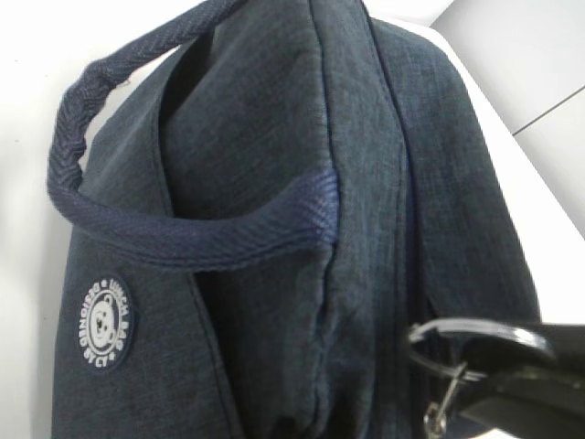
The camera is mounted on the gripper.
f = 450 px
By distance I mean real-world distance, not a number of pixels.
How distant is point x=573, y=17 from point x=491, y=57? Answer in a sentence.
Point x=573, y=17 lies at a distance from point x=491, y=57 of about 12.3 cm.
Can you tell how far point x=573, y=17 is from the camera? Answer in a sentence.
The distance from the camera to point x=573, y=17 comes out to 65.0 cm.
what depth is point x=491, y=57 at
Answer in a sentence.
In camera coordinates, point x=491, y=57 has a depth of 73.9 cm.
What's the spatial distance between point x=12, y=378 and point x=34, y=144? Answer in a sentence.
The segment joining point x=12, y=378 and point x=34, y=144 has a length of 15.8 cm.
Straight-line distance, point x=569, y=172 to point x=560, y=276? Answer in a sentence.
The segment joining point x=569, y=172 and point x=560, y=276 has a length of 21.2 cm.
